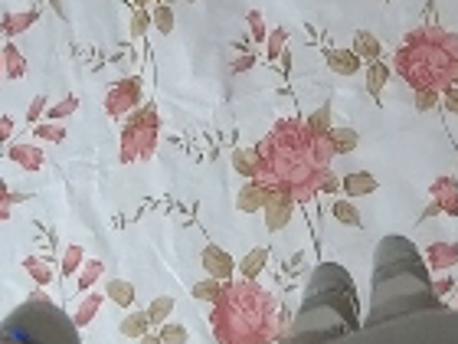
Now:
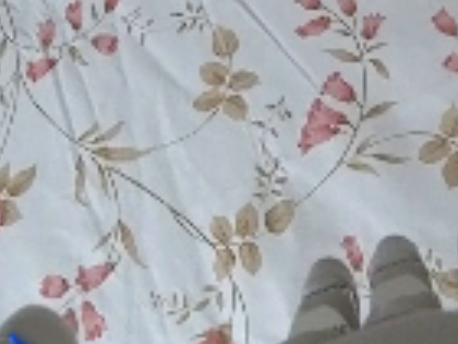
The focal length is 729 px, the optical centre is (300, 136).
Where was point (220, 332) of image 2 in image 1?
[131, 82]
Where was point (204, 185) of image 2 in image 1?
out of view
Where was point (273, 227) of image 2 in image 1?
out of view
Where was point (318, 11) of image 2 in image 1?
out of view
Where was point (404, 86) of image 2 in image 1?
out of view
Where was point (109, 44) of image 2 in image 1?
out of view
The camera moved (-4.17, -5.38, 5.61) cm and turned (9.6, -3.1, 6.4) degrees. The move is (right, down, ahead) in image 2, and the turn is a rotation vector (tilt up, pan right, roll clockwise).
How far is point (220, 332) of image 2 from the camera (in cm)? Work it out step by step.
Same point in image 1: (131, 82)
Lens distortion: small, but non-square pixels can throw off triangulation
Depth by eye ≈ 49.3 cm
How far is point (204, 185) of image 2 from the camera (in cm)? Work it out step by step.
Same point in image 1: out of view, so can't triangulate
Depth by eye ≈ 52.3 cm
